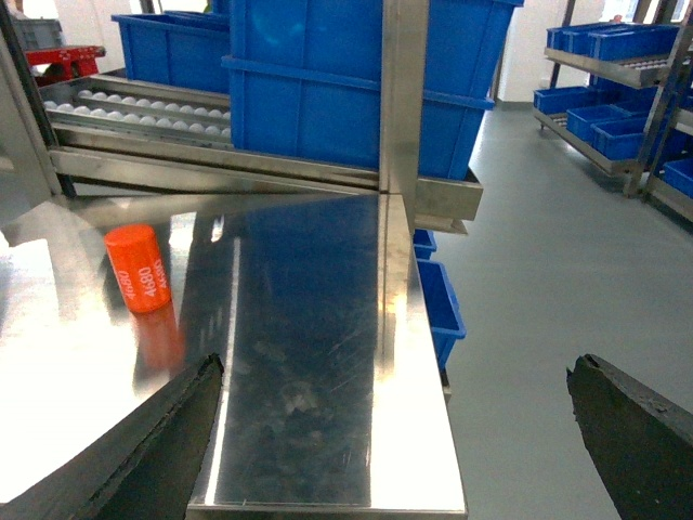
Depth estimate for the spot at pixel (399,486), please. In cm, please. No need to be exact. Number only.
29
What's the distance to the spot at pixel (191,82) from the camera position? In cm, please. No need to be exact. Number only.
120
Which of the spot at pixel (431,282) and the spot at pixel (114,502) is at the greater distance from the camera?
spot at pixel (431,282)
Under 10 cm from the camera, the spot at pixel (362,434)? Yes or no?
no
From the camera, how far is the spot at pixel (430,338)? In cm, please. No need to be exact. Number only.
43
The spot at pixel (431,282) to the spot at pixel (72,355), how far? In cm, please. No need to be exact. Number only.
105
Tell me the distance from the camera to the spot at pixel (72,355). In cm, please. No need to be exact. Number only.
40
Distance of the spot at pixel (362,434) relative to the spot at pixel (114,502)? In cm, please. No need to be exact. Number only.
28
